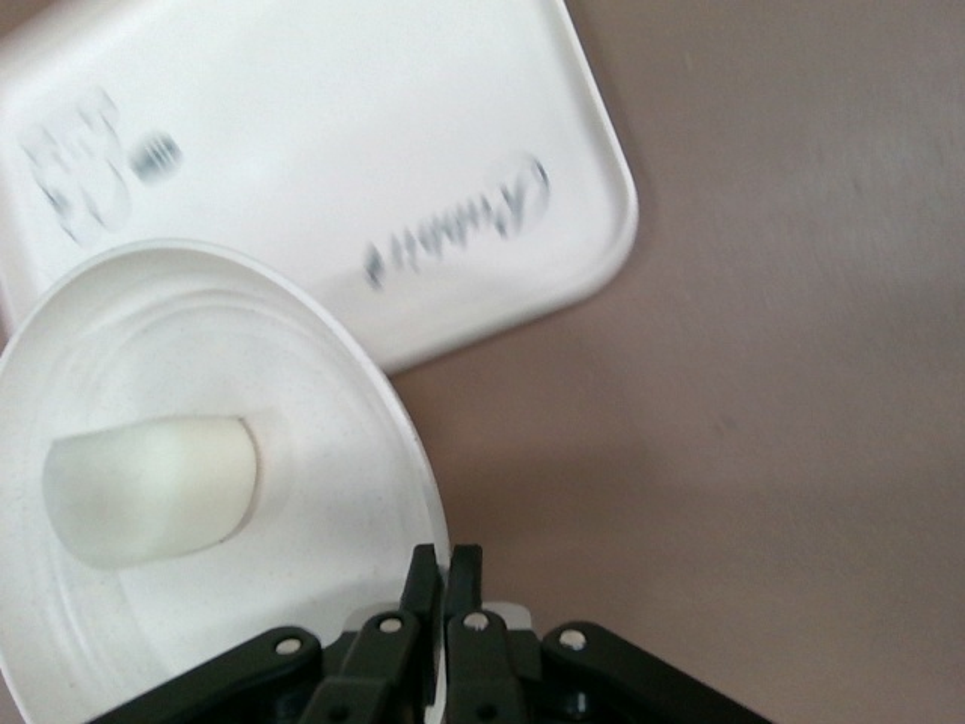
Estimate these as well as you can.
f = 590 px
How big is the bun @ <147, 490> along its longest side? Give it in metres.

Roughly 0.061 m

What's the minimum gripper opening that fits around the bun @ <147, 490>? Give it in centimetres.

Roughly 4.1 cm

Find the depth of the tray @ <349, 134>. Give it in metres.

Roughly 0.247 m

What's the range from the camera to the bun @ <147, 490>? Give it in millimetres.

Roughly 167 mm

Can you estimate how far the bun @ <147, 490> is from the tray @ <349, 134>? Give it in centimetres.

Roughly 16.1 cm

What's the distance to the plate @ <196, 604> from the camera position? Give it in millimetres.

Roughly 186 mm

